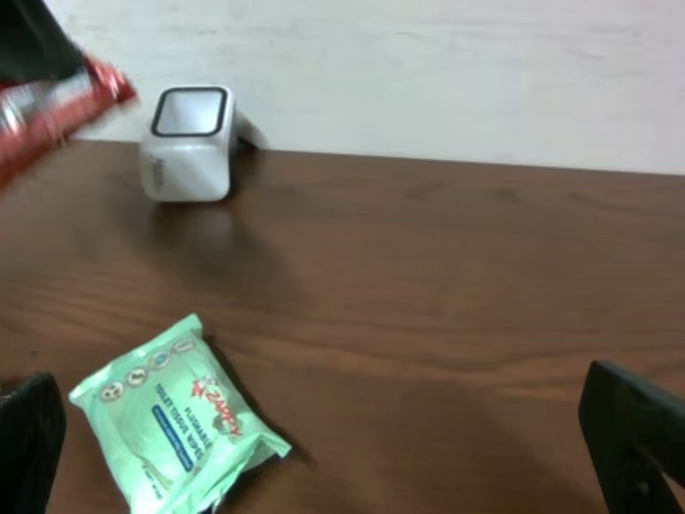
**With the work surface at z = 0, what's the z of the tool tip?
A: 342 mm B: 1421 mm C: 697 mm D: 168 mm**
D

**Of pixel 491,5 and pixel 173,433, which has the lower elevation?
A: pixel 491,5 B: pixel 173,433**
B

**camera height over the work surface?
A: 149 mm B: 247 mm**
B

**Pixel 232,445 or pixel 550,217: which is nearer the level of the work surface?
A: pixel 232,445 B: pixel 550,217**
B

